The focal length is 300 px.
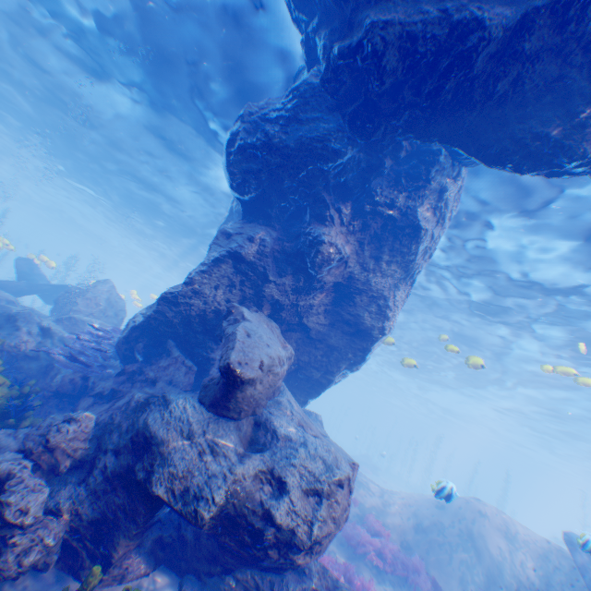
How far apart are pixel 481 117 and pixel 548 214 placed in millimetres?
6570

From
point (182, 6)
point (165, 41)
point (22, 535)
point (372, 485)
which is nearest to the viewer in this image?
point (22, 535)

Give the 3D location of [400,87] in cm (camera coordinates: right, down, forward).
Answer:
(208, -413, 587)

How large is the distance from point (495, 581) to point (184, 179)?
23.6 metres

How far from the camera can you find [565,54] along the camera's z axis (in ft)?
14.7

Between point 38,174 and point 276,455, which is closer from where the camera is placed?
point 276,455

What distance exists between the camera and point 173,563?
5410 mm

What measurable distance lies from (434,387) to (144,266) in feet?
162

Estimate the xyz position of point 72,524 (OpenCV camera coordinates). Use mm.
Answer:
(-3337, 3434, 4422)

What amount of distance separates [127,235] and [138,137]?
24476 millimetres

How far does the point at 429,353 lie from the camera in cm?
2742

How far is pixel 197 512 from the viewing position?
414cm

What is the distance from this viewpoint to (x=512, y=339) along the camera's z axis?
18.4 m

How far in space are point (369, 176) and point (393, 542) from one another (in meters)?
13.4

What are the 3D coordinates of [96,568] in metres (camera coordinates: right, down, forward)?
(-2.68, 3.68, 3.98)

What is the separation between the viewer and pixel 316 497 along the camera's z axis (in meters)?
5.00

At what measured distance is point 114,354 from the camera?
1039 cm

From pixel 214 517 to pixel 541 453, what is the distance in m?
62.9

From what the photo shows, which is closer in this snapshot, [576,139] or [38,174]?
[576,139]

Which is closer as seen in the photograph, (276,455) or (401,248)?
(276,455)

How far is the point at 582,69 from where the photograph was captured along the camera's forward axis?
14.9ft

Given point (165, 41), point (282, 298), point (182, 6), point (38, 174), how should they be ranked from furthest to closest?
point (38, 174)
point (165, 41)
point (182, 6)
point (282, 298)

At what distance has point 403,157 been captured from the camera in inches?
297
